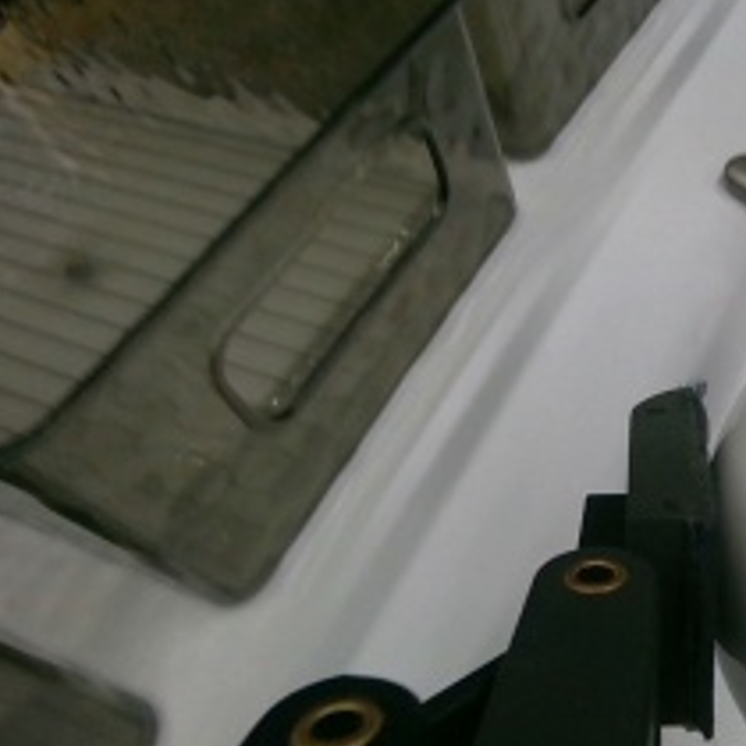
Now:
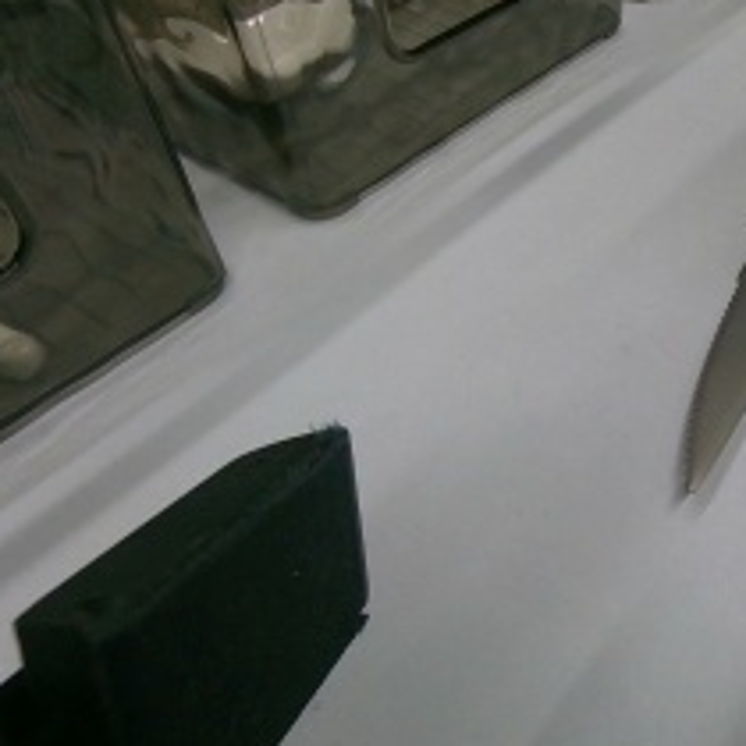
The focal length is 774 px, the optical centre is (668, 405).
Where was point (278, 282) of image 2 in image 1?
[218, 705]
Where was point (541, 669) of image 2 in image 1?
out of view
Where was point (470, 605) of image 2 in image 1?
out of view
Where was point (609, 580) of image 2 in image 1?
out of view
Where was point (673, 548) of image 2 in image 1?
out of view
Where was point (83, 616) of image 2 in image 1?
on the gripper
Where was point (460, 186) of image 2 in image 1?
[385, 505]
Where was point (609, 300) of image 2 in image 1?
hidden
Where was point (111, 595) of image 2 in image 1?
on the gripper
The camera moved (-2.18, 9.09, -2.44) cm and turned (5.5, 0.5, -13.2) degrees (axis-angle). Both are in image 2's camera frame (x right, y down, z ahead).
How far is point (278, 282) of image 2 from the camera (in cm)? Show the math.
Match in image 1: (218, 705)
Lens distortion: small
Corrected for the turn = (218, 705) rotated by (-5.5, -0.5, 13.2) degrees = (124, 677)
Disparity in y = 677 - 282 = 395 px
Pixels from centre = 677 - 405 = 272 px
Depth = (focal length * move down - pixels from centre * move ahead) / disparity = (774 * 9.09 - 272 * (-2.44)) / 395 = (7035.66 - (-663.68)) / 395 = 7699.34 / 395 = 19.5 cm
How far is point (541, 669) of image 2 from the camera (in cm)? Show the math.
Match in image 1: out of view, so can't triangulate
Depth ~ 14.0 cm
